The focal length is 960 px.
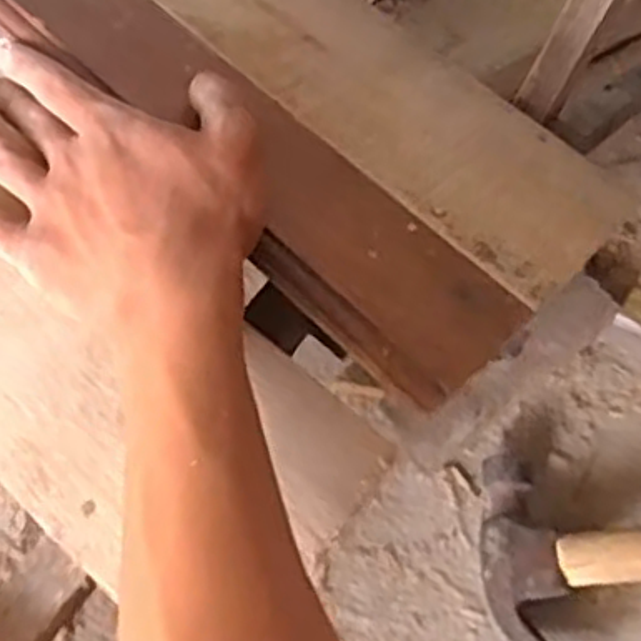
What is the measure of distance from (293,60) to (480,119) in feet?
0.362

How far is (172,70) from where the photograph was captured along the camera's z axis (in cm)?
44.9

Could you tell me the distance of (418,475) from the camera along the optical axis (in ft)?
2.107

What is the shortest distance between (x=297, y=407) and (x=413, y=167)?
5.65 inches

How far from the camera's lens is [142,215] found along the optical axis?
375 millimetres

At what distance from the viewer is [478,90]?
21.59 inches

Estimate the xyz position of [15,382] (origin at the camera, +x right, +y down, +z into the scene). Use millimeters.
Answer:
(-126, 24, 406)

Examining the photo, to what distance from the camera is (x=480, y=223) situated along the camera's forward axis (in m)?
0.463

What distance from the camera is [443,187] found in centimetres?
47.1

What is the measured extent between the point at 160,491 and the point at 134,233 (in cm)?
11.1

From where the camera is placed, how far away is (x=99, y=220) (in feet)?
1.266

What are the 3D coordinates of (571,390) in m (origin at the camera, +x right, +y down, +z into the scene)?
(0.168, 0.043, 0.662)

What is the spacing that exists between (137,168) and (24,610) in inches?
6.94

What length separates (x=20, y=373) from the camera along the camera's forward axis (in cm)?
40.7

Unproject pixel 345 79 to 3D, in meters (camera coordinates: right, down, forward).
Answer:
(0.013, -0.130, 0.502)

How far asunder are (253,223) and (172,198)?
0.113ft

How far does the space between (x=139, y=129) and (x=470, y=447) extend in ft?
1.142

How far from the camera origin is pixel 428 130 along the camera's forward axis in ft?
1.639
